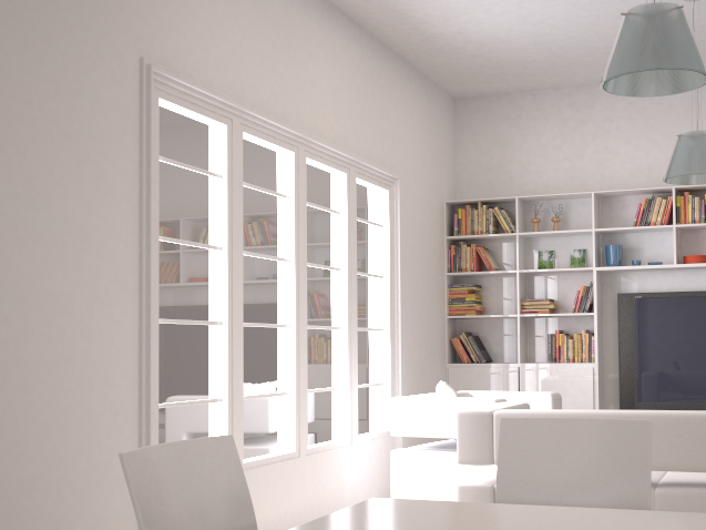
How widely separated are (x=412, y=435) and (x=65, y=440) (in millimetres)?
2698

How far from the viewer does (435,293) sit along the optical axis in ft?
28.0

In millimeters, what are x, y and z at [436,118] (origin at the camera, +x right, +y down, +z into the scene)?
(739, -1299, 8732)

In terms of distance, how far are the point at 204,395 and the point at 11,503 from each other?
1480 mm

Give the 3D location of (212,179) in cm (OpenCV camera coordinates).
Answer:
(-75, -46, 534)

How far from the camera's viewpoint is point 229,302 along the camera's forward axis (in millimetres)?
5361

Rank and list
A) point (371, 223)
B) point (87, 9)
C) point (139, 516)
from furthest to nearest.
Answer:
point (371, 223) > point (87, 9) > point (139, 516)

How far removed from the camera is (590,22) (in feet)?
23.3

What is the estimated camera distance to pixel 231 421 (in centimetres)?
532

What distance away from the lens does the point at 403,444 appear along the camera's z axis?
7685 mm

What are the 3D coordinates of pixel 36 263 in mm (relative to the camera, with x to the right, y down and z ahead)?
(-1259, -5, 3997)

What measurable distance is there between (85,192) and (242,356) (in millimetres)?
1509

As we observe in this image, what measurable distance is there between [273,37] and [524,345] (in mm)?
3938

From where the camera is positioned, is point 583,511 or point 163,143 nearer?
point 583,511

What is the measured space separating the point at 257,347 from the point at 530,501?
295 cm

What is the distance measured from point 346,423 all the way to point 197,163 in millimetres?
2351

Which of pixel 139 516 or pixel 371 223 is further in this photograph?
pixel 371 223

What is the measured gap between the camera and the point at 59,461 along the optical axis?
406cm

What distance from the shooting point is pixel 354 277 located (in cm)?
691

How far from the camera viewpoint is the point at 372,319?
7327mm

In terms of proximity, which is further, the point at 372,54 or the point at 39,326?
the point at 372,54

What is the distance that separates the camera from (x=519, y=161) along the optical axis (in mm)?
8994

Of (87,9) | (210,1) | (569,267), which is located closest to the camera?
(87,9)
